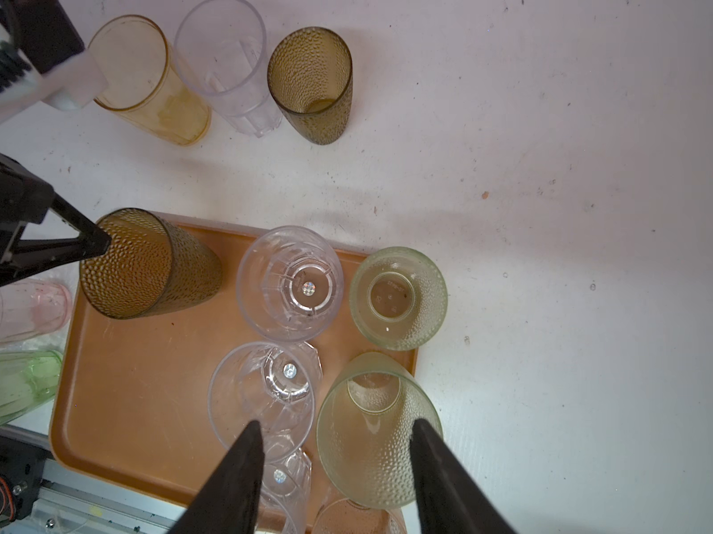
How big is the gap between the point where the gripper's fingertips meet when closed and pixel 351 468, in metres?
0.13

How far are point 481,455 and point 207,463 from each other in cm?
27.6

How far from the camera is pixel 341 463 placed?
0.20 meters

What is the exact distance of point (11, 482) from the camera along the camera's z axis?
0.30 metres

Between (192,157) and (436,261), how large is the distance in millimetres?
294

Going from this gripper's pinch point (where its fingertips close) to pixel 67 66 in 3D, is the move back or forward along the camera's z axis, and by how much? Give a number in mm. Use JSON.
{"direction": "forward", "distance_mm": 51}

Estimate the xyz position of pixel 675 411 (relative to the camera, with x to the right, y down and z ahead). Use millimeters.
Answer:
(281, 120, 291)

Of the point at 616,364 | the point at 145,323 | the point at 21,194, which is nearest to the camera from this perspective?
the point at 21,194

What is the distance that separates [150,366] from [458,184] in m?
0.38

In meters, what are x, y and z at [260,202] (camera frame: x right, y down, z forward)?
(-0.109, -0.067, 0.324)

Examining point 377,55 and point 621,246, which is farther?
point 377,55

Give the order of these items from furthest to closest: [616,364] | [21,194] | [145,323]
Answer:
[145,323]
[616,364]
[21,194]

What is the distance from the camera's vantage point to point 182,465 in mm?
305

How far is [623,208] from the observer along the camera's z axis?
1.002ft

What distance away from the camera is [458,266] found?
0.31 metres

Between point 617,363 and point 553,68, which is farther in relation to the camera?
point 553,68

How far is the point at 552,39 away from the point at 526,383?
32.1 centimetres

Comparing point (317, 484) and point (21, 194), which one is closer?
point (21, 194)

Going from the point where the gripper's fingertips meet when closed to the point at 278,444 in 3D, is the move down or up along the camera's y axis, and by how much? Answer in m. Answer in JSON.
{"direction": "down", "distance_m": 0.084}

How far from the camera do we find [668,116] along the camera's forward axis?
1.015 ft

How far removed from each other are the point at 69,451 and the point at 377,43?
54.7 cm

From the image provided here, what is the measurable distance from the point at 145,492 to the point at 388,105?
0.46 m

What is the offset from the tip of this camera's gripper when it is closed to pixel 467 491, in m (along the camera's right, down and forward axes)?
(0.033, -0.005, -0.027)

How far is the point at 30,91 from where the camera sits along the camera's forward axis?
0.14m

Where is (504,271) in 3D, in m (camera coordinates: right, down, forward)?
(0.142, 0.004, 0.306)

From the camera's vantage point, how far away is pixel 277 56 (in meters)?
0.25

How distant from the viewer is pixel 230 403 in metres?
0.24
